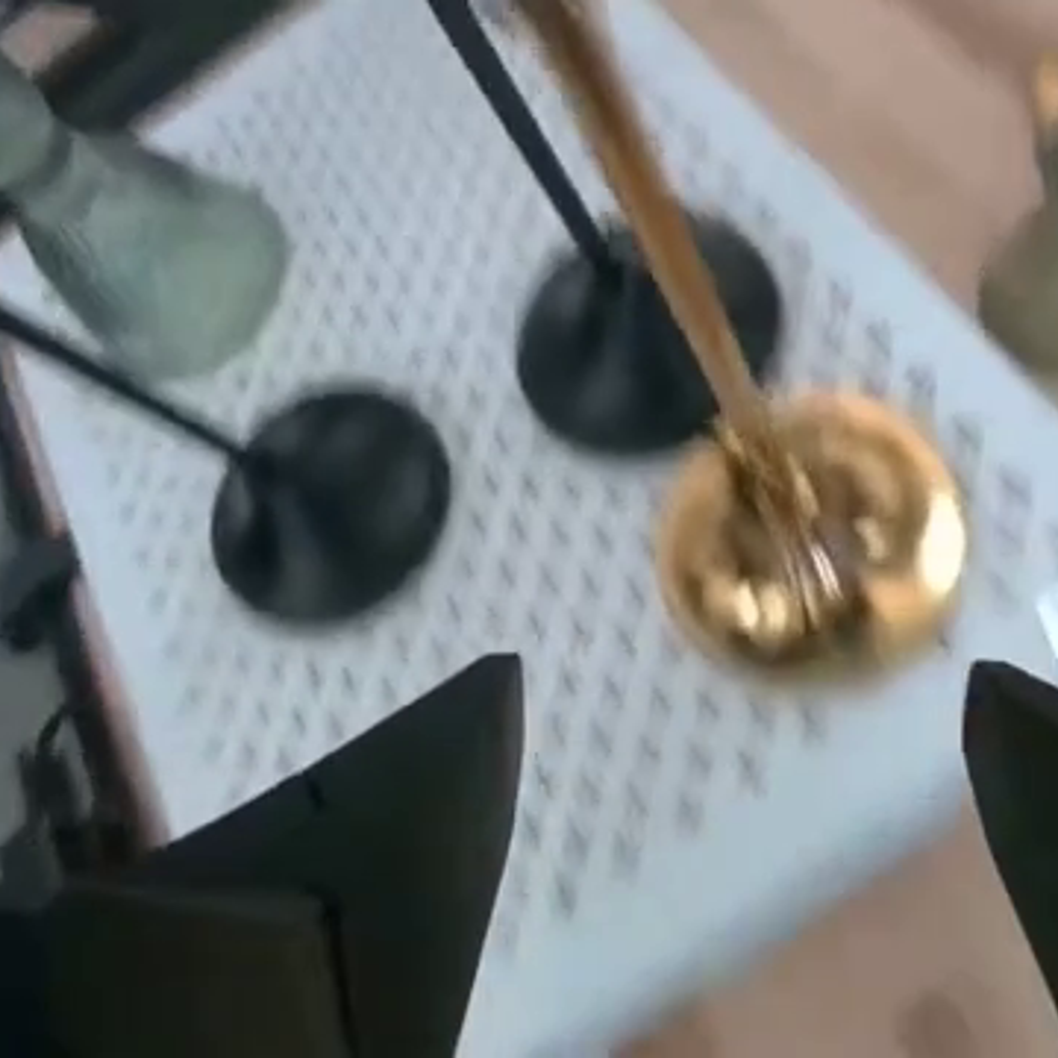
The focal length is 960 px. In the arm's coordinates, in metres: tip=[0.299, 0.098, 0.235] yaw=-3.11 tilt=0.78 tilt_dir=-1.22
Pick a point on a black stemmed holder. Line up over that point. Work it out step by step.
Black stemmed holder: pixel (612, 383)
Spot straight below the gripper: (851, 789)
Gap right in the image ~ -0.046 m
Gap up in the image ~ 0.093 m
Image right, in the arm's axes = (cos(yaw), sin(yaw)) = (cos(-3.11), sin(-3.11)) = (-1.000, -0.032)
Image up, in the arm's axes = (-sin(yaw), cos(yaw)) = (0.032, -1.000)
Move = gap right * image right + gap up * image up = -0.046 * (-1.000, -0.032) + 0.093 * (0.032, -1.000) = (0.049, -0.092) m
Goal = tip + move = (0.299, 0.098) + (0.049, -0.092) = (0.348, 0.006) m
Length of the move = sqrt(0.049**2 + (-0.092)**2) = 0.104 m
Lined up already (within 0.02 m)? 0.104 >= 0.02, so no
